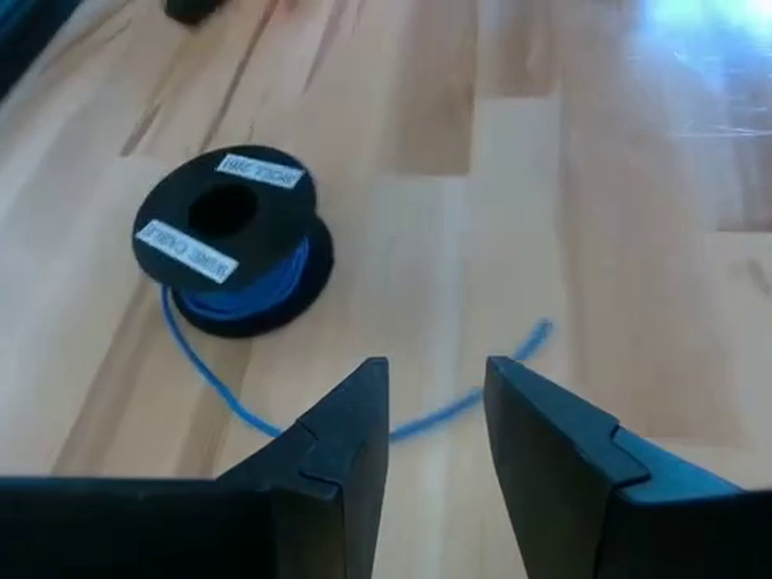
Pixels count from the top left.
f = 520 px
The spool at pixel (232, 235) lies at roughly 18.1 cm from the camera.
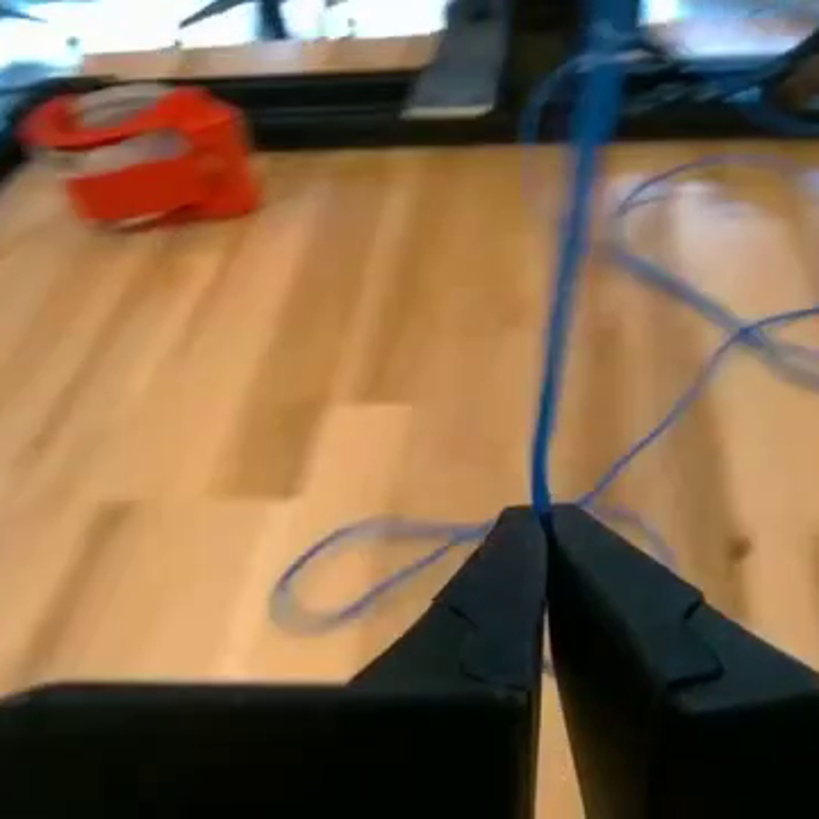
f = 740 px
The red tape dispenser lies at roughly 40.6 cm from the camera.
